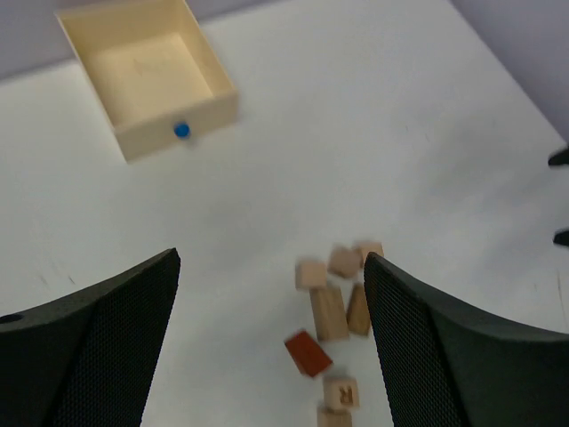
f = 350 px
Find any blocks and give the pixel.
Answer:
(328,311)
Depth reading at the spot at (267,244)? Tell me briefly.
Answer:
Approximately 44.0 centimeters.
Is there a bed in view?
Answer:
Nope
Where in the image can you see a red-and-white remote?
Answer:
I can't spot any red-and-white remote.
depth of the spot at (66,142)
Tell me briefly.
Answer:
Looks like 41.9 centimeters.
